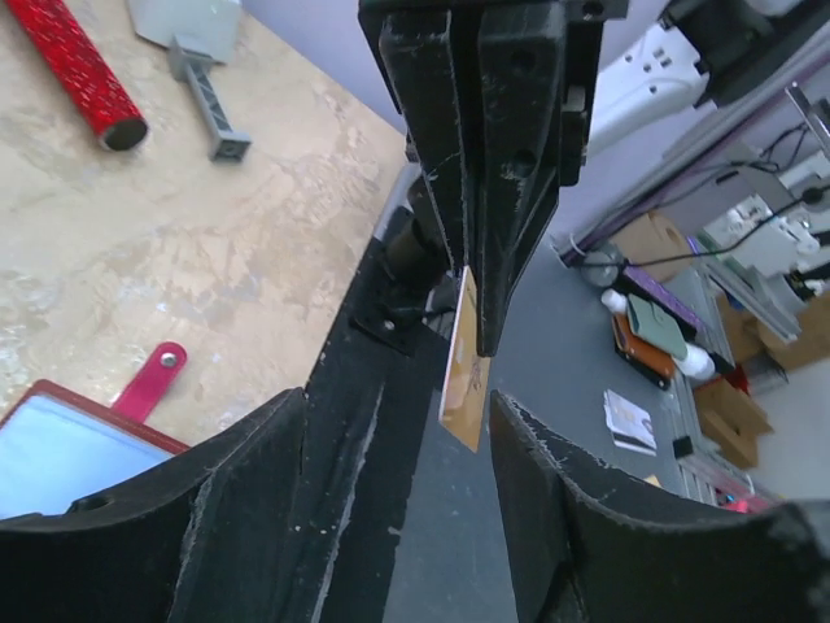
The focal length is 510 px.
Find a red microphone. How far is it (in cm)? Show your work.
Pixel: (56, 33)
Opposite edges: (59, 80), (99, 53)
Apparent size = √((99 - 59)² + (80 - 53)²) = 48 px
True size ≈ 3.7 cm
Depth = focal length · true size / apparent size = 510 · 3.7 / 48 = 39.3 cm
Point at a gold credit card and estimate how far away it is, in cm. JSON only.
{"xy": [468, 370], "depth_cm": 19.5}
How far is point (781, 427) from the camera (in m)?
2.335
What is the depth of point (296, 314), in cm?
44.1
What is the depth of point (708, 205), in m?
0.808
